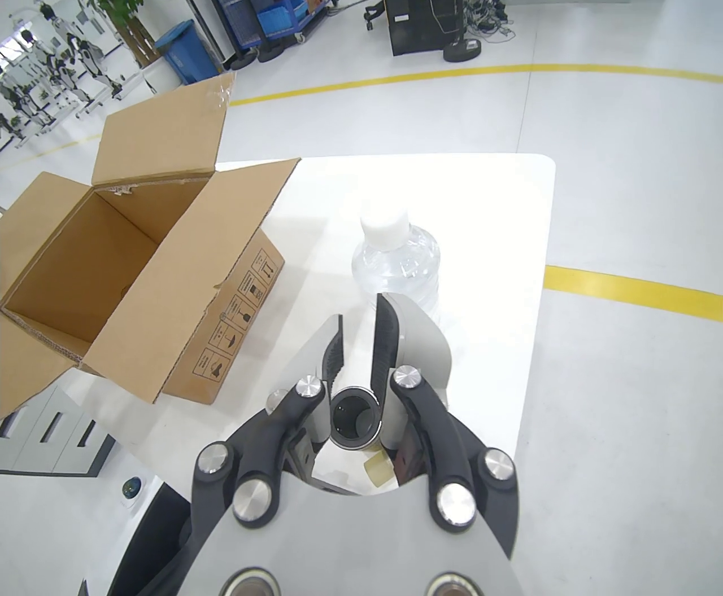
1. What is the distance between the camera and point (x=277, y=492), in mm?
Approx. 57 millimetres.
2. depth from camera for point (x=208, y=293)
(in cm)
Approx. 19 centimetres.
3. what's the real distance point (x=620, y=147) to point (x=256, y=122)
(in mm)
Approx. 2359 millimetres.
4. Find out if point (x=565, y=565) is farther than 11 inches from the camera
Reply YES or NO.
YES.
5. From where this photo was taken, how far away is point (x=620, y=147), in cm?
Approx. 110 centimetres.
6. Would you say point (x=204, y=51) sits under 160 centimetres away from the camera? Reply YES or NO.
NO.
